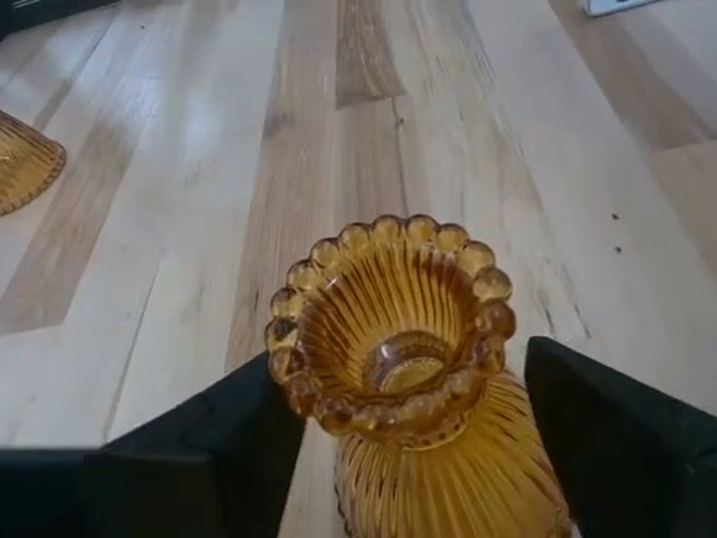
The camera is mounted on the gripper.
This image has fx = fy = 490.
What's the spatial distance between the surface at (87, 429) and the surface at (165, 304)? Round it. 6 centimetres
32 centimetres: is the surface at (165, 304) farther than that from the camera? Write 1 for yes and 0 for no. 0
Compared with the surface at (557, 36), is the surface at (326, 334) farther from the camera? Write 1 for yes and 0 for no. 0
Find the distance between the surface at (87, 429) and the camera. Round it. 18 centimetres
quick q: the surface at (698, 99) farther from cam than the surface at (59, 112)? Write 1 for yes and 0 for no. 0
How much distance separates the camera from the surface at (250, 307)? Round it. 20 centimetres
